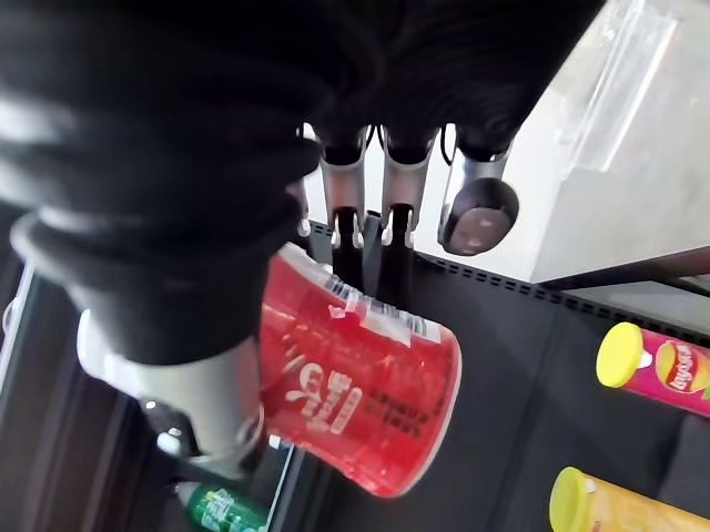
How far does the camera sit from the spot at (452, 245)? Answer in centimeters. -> Roughly 13.3 cm.
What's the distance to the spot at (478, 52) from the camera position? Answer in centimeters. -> The spot at (478, 52) sits about 6.4 cm away.
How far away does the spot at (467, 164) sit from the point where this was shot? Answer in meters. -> Roughly 0.115 m.
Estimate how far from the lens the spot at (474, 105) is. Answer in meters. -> It's 0.078 m away.
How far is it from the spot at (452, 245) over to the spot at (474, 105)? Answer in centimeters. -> Straight line: 6.3 cm.
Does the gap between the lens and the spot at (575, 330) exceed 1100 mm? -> No
